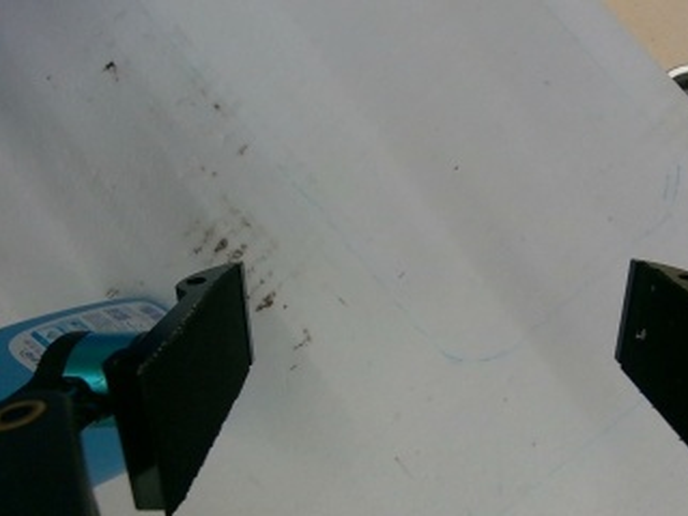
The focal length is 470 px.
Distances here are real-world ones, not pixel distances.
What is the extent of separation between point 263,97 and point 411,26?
9.9cm

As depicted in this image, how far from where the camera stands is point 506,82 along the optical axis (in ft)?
0.873

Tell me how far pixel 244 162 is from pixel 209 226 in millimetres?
46

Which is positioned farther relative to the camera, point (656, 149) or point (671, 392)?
point (656, 149)

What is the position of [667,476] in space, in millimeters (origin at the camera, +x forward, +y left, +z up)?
(257, -190, -128)

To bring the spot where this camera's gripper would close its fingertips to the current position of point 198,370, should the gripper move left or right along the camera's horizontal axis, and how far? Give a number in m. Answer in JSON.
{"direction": "left", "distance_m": 0.043}

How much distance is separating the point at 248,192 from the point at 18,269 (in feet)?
0.540

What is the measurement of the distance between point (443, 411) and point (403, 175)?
0.474 ft

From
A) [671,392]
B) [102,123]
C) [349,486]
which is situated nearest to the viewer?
[671,392]

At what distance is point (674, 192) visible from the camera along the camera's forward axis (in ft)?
0.824

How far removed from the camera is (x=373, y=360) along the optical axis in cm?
28.4

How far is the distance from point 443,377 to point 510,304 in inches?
2.33

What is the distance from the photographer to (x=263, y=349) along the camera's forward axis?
0.296m

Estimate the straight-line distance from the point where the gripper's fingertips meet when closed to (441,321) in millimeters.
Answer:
173

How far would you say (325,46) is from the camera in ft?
0.933

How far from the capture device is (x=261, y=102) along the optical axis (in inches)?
11.51

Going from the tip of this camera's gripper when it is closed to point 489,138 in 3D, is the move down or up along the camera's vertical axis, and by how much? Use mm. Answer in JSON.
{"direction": "up", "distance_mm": 77}

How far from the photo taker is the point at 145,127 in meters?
0.306

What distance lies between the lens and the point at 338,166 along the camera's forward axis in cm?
28.5

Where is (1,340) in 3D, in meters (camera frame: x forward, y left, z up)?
(0.198, 0.136, -0.033)

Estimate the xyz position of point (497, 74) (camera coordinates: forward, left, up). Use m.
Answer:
(0.267, -0.090, 0.108)

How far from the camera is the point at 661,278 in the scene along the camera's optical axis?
0.084 meters

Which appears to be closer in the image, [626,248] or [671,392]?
[671,392]

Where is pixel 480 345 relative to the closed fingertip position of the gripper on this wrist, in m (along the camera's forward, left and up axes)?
(0.162, -0.063, -0.046)

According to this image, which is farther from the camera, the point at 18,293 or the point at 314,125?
the point at 18,293

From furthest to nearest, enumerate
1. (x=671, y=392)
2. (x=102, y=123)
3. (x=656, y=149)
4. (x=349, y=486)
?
(x=102, y=123), (x=349, y=486), (x=656, y=149), (x=671, y=392)

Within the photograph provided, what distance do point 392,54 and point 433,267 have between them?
0.130 m
